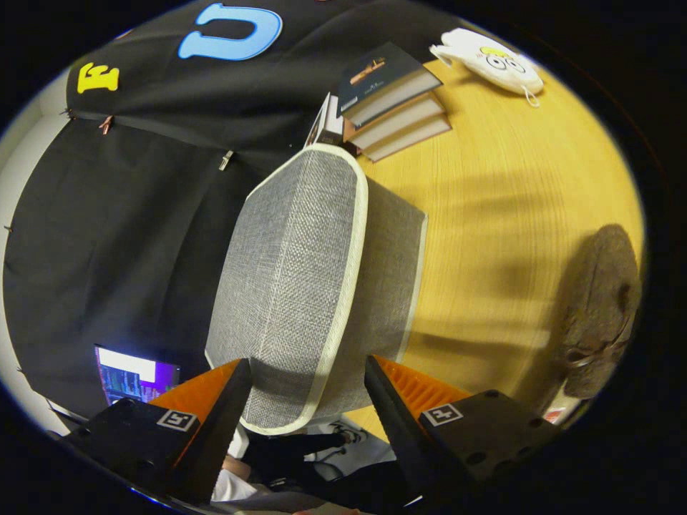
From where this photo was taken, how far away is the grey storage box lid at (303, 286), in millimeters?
Approx. 152 millimeters.
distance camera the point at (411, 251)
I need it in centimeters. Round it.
Approx. 26 centimeters.
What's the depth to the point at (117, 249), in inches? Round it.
Approx. 23 inches.
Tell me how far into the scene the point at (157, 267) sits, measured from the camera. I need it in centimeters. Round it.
Approx. 69 centimeters.
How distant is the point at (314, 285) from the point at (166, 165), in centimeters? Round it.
Approx. 101 centimeters.
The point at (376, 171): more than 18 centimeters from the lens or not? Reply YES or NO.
YES.
